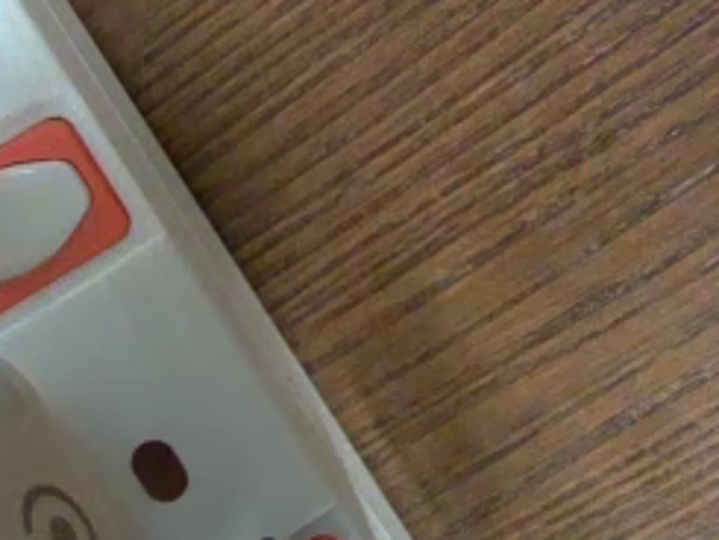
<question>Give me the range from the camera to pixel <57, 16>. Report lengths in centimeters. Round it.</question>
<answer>11 cm.</answer>
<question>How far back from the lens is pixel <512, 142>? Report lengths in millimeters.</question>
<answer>116 mm.</answer>
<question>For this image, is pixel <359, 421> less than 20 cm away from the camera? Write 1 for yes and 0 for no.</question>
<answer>1</answer>
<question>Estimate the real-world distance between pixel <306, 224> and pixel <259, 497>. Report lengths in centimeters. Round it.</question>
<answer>4 cm.</answer>
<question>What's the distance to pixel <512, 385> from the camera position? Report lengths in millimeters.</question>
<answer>119 mm.</answer>
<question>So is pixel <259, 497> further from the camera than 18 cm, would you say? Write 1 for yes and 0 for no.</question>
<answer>0</answer>
